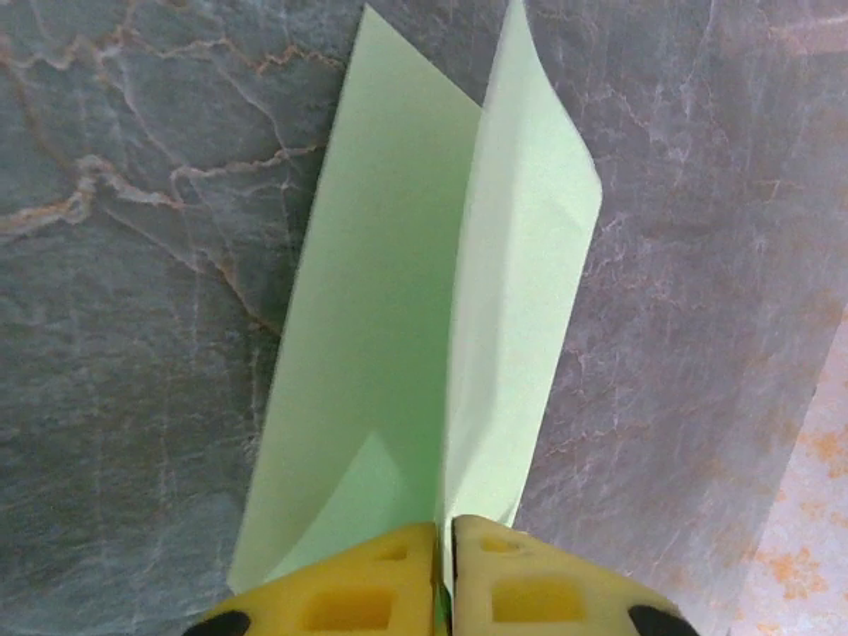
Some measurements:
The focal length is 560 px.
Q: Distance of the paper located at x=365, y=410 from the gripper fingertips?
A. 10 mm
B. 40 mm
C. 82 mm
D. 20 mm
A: B
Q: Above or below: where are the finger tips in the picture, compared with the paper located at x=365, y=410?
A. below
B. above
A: A
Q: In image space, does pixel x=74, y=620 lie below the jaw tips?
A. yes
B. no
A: A
